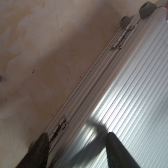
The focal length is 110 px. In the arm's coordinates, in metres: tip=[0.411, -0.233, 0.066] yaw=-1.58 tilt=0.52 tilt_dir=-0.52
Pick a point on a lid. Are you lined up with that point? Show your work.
Lid: at (160, 97)
Going straight down, the gripper lands at: (75, 139)
Gap right in the picture ~ 0.076 m
Gap up in the picture ~ 0.031 m
Picture right, in the arm's axes = (cos(yaw), sin(yaw)) = (cos(-1.58), sin(-1.58)) = (-0.009, -1.000)
Picture up, in the arm's axes = (-sin(yaw), cos(yaw)) = (1.000, -0.009)
Move = gap right * picture right + gap up * picture up = 0.076 * (-0.009, -1.000) + 0.031 * (1.000, -0.009) = (0.030, -0.076) m
New position = tip + move = (0.411, -0.233) + (0.030, -0.076) = (0.441, -0.309) m
Length of the move = sqrt(0.030**2 + (-0.076)**2) = 0.082 m
Lined up (within 0.02 m)? 0.082 >= 0.02, so no
